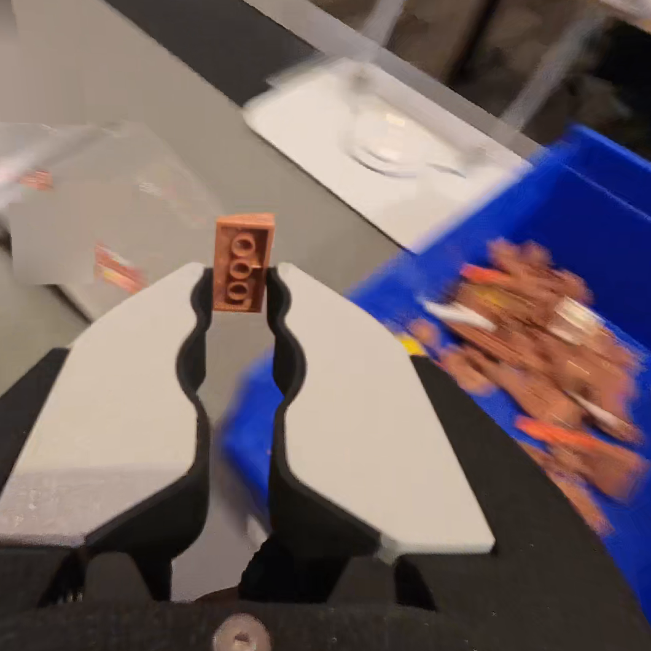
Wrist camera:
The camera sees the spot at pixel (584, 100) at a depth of 2.06 m.
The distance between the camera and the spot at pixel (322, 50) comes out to 0.51 m.
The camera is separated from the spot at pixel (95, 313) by 0.29 m.
